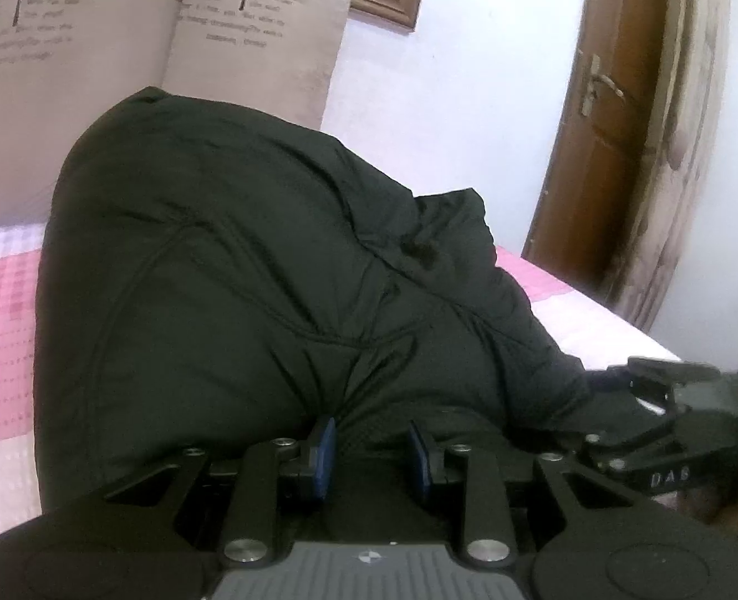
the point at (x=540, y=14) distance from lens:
69.0 cm
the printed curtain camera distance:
32.6 cm
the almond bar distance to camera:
not found
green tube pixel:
not visible
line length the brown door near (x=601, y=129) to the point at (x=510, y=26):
44.8 cm
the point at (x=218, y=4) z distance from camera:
37.3 cm
